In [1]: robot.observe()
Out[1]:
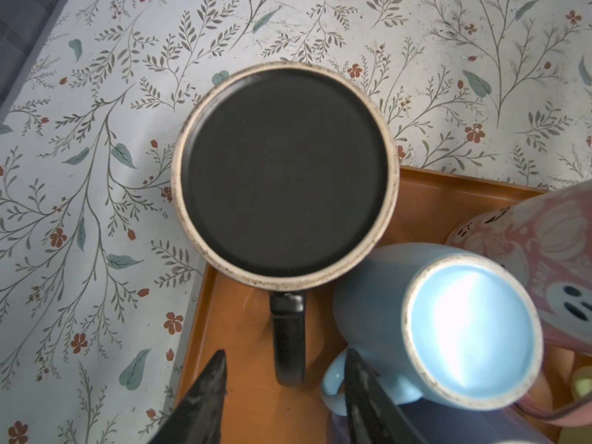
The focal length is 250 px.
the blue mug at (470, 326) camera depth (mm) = 109
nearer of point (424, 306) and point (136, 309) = point (424, 306)
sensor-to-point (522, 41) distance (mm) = 261
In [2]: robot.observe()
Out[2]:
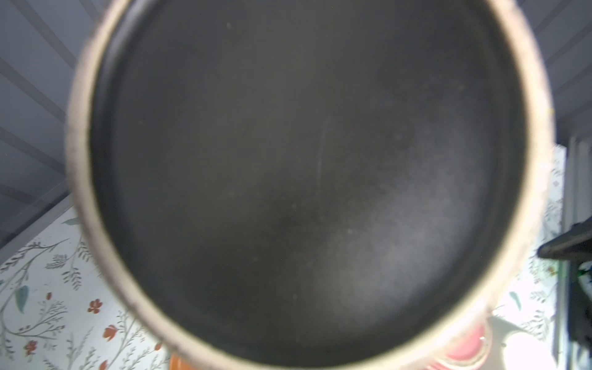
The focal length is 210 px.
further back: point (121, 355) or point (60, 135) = point (60, 135)
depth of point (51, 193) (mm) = 334
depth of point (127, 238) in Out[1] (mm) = 218
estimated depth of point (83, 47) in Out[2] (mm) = 277
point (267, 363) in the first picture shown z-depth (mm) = 197
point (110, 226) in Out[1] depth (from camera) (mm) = 220
